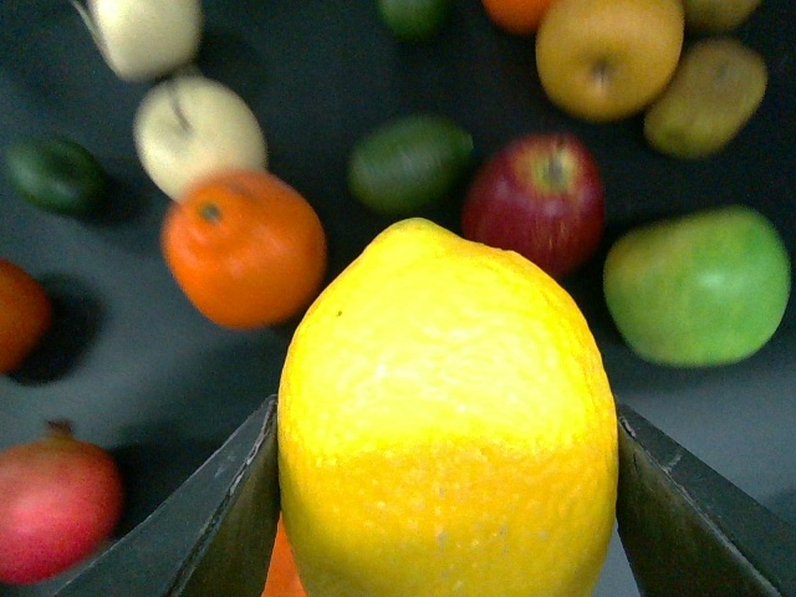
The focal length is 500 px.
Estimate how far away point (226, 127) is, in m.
0.291
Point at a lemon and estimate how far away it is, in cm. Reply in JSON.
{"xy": [445, 417], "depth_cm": 7.1}
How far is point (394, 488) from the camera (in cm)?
7.0
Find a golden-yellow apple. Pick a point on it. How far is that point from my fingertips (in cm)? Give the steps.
Where the fingertips would meet: at (435, 415), depth ≈ 10.0 cm
Golden-yellow apple: at (606, 52), depth ≈ 26.6 cm
Forward = object depth - fingertip depth = 26.6 - 10.0 = 16.6 cm
Right of the fingertips ≈ 10.6 cm
Down from the fingertips ≈ -15.9 cm
Total distance = sqrt(forward^2 + right^2 + down^2) = sqrt(16.6^2 + 10.6^2 + (-15.9)^2) = 25.3 cm
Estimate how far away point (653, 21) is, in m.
0.257
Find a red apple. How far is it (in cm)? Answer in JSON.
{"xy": [535, 202], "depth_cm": 24.0}
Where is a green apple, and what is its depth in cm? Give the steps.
Pixel: (694, 282)
Edges: (682, 217), (718, 364)
Apparent size = sqrt((718 - 682)^2 + (364 - 217)^2) = 151 px
Actual size ≈ 7.0 cm
Depth = focal length * actual size / apparent size = 500 * 7.0 / 151 = 23.2 cm
